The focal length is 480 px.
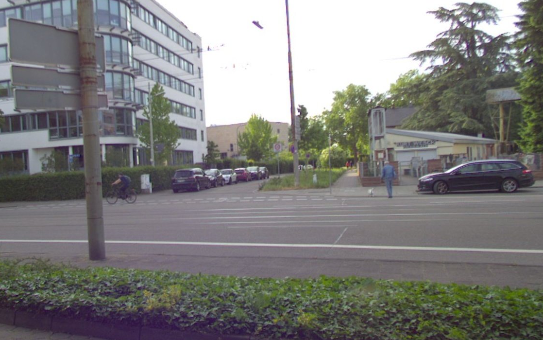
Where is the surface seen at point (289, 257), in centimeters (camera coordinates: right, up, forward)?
(33, -166, 965)

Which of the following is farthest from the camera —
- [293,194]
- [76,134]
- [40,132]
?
[76,134]

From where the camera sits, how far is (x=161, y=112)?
40912mm

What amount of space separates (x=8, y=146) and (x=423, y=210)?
36.9m

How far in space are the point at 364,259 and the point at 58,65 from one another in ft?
21.9

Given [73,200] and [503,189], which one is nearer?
[503,189]

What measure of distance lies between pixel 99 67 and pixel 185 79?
58.5 metres

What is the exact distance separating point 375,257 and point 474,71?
80413 millimetres

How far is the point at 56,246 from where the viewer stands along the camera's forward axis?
11812 millimetres

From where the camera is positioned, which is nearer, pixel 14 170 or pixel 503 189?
pixel 503 189

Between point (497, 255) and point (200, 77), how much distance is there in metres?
67.6

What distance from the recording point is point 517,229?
466 inches

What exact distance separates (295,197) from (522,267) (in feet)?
62.7

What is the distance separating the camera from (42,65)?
8451 millimetres

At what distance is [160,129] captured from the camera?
40490mm

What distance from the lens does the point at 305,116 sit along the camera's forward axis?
40274 mm

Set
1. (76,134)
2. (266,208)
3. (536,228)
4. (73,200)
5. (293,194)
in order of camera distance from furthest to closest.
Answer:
(76,134) > (73,200) > (293,194) > (266,208) > (536,228)

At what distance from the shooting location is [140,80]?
5084 centimetres

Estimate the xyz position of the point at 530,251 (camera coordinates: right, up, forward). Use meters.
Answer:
(4.56, -1.43, 9.55)

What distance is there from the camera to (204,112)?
2928 inches

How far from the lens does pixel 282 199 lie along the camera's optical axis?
2498 cm

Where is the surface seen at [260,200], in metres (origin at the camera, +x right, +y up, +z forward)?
(-0.62, -1.50, 24.57)

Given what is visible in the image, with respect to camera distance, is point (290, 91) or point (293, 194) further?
point (290, 91)
